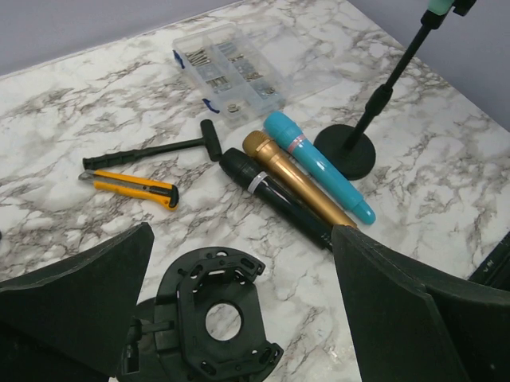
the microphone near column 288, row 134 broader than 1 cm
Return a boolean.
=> True
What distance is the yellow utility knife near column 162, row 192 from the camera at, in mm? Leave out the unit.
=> 443
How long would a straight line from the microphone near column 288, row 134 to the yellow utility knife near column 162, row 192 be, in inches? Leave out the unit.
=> 8.4
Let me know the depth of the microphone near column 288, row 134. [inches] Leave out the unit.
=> 19.6
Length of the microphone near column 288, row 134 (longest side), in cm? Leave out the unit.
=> 23.5
